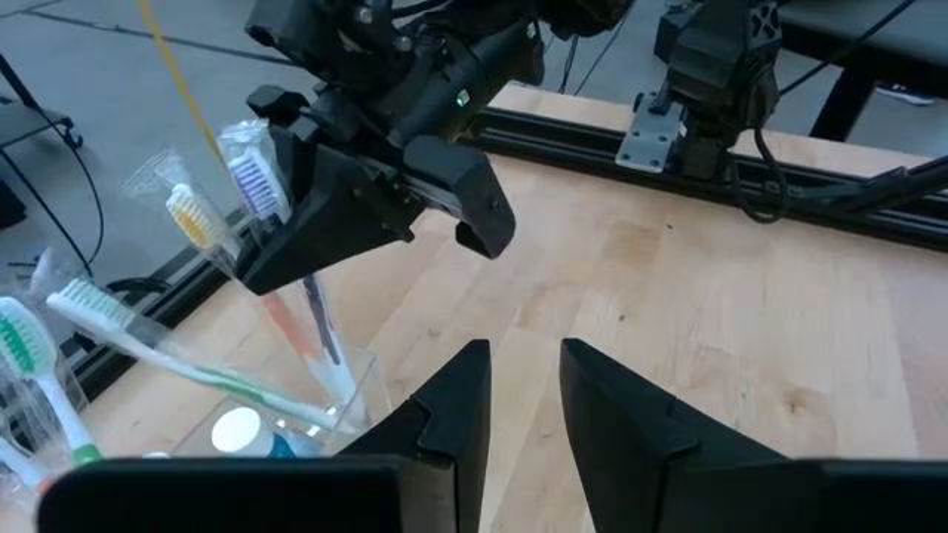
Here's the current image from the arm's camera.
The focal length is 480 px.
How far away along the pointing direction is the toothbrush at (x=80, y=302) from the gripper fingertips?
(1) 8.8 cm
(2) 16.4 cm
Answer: 1
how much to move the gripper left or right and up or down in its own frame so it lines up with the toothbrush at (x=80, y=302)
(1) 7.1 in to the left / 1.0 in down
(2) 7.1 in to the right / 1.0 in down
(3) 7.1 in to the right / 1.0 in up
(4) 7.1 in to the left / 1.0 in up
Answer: 1
